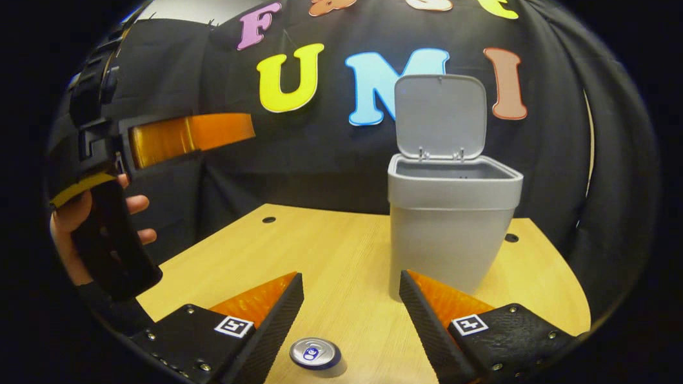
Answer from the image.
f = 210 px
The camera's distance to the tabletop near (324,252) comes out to 0.513 m.
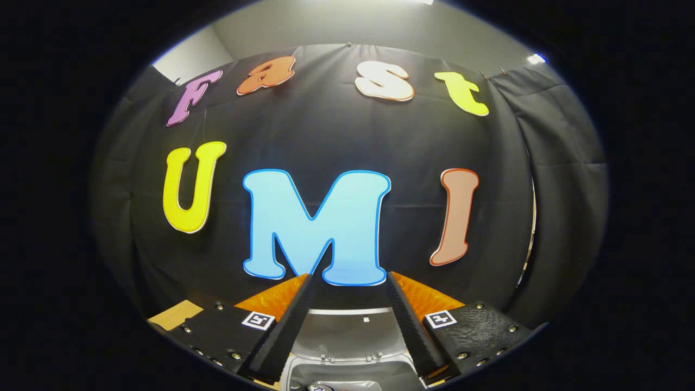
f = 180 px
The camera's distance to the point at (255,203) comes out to 0.358 m.
